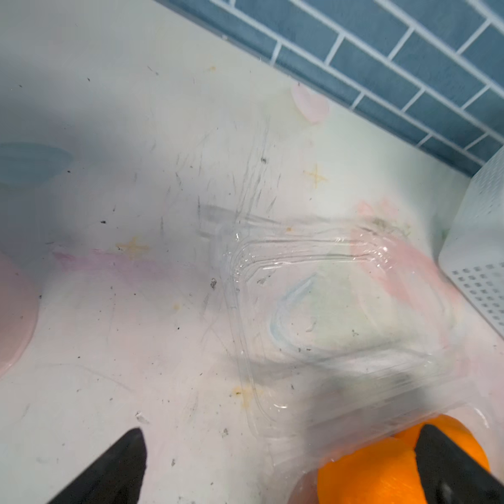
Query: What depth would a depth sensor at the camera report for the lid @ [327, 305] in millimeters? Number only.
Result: 272
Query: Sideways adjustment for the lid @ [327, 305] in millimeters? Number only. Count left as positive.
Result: -45
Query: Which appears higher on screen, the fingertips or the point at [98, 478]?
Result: the fingertips
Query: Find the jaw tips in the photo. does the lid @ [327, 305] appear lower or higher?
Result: higher
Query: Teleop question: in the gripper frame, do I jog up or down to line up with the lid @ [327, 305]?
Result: down
